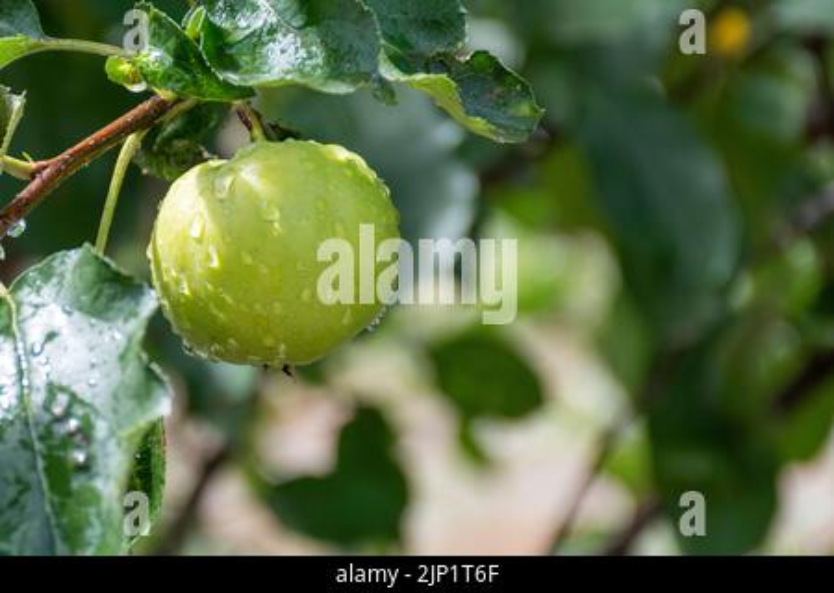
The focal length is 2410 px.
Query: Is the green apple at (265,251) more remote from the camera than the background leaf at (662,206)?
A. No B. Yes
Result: A
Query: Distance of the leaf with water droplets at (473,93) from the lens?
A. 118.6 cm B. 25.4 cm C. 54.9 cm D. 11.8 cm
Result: C
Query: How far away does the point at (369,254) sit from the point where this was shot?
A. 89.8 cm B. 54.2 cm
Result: B
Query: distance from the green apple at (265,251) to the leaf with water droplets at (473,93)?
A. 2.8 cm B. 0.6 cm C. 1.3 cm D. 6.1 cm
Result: D
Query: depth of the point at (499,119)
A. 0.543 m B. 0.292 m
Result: A
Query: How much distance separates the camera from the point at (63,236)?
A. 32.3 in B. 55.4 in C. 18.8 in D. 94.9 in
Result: A
